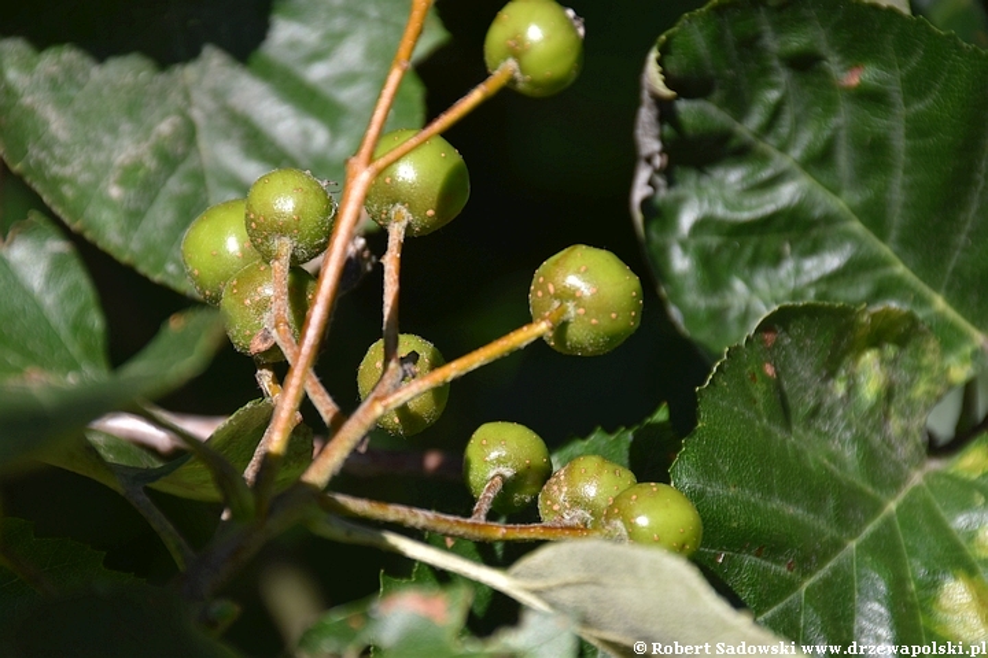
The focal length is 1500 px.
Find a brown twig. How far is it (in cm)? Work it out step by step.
Location: (446, 520)
Endpoints: (320, 503), (594, 533)
Apparent size = sqrt((594 - 320)**2 + (533 - 503)**2) = 276 px
Actual size ~ 2.2 cm
Depth = focal length * actual size / apparent size = 1500 * 2.2 / 276 = 12.0 cm
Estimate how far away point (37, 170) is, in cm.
17.3
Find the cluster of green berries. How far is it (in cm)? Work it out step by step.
Location: (579, 491)
Endpoints: (467, 450), (700, 535)
Apparent size = sqrt((700 - 467)**2 + (535 - 450)**2) = 248 px
Actual size ~ 2.3 cm
Depth = focal length * actual size / apparent size = 1500 * 2.3 / 248 = 13.9 cm
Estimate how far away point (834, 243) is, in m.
0.177
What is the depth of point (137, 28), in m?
0.174
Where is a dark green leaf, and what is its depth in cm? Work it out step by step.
Location: (235, 454)
Endpoints: (151, 485), (308, 428)
Apparent size = sqrt((308 - 151)**2 + (485 - 428)**2) = 167 px
Actual size ~ 1.6 cm
Depth = focal length * actual size / apparent size = 1500 * 1.6 / 167 = 14.4 cm
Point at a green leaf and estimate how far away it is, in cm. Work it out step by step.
Location: (634, 595)
Endpoints: (513, 565), (791, 647)
Apparent size = sqrt((791 - 513)**2 + (647 - 565)**2) = 290 px
Actual size ~ 2.3 cm
Depth = focal length * actual size / apparent size = 1500 * 2.3 / 290 = 11.9 cm
